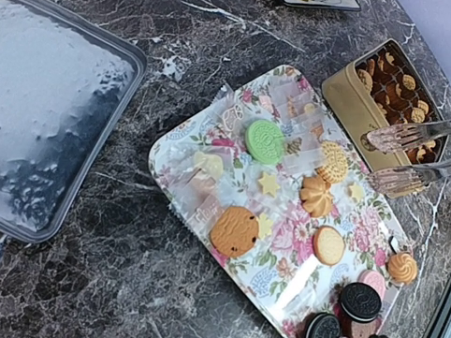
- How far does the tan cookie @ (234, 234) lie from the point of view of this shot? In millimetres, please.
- 261 millimetres.
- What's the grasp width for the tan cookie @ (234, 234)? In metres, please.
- 0.037 metres.
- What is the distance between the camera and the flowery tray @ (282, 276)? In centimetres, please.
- 28.1 centimetres.
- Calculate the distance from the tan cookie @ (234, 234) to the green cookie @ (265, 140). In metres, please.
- 0.095 metres.
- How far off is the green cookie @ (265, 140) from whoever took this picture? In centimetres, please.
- 29.8 centimetres.
